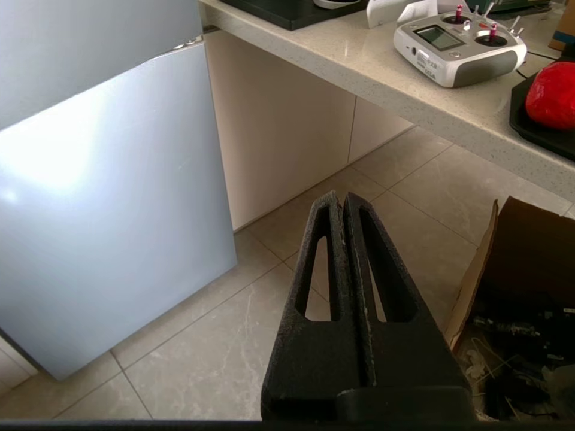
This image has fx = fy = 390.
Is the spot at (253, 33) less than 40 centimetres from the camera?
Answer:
nope
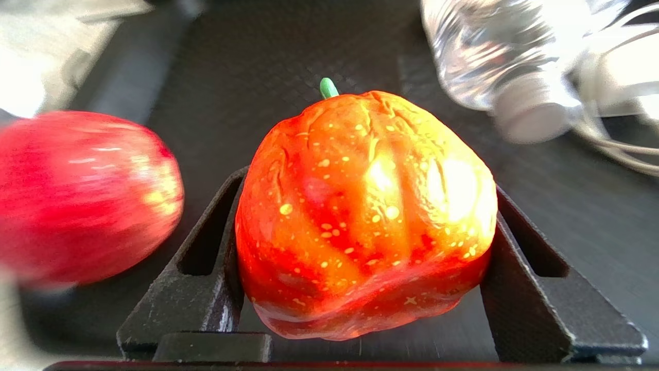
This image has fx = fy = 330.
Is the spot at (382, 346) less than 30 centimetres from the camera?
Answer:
yep
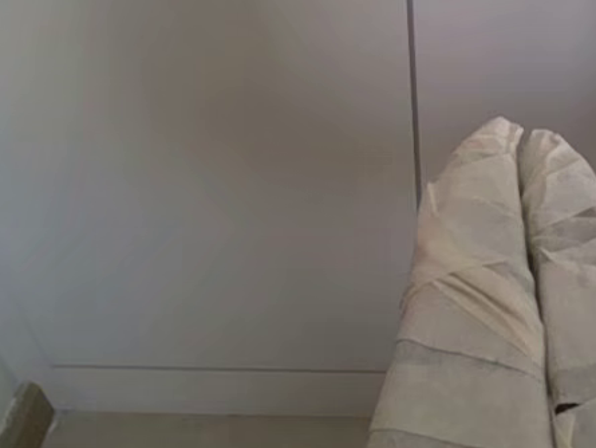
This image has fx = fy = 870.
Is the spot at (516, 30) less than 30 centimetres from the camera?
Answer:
nope
